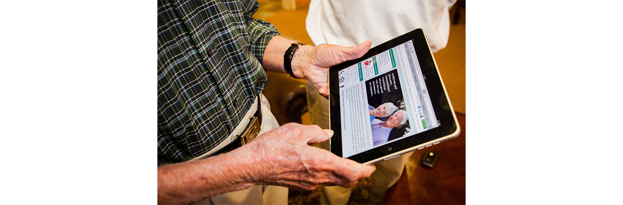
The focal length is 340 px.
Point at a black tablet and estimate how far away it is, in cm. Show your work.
Pixel: (390, 102)
Edges: (331, 150), (434, 63)
Span in pixels = sqrt((434 - 331)**2 + (150 - 63)**2) = 135 px
True span ~ 20.0 cm
Depth = focal length * true span / span in pixels = 340 * 20.0 / 135 = 50.4 cm
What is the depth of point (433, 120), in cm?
44.5
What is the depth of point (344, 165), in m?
0.46
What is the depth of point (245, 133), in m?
0.57
